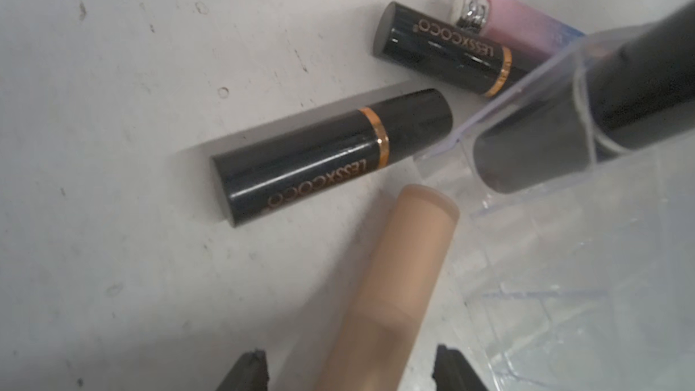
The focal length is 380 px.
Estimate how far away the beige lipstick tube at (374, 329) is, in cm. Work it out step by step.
Physical size ≈ 2.0 cm
Opposite edges: (345, 318), (413, 344)
Size in pixels = √((413 - 345)² + (344 - 318)²) = 73 px
Depth = focal length × physical size / size in pixels = 380 × 2.0 / 73 = 10.4 cm
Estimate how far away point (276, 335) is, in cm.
11.1
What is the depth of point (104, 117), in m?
0.114
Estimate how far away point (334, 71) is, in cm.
14.5
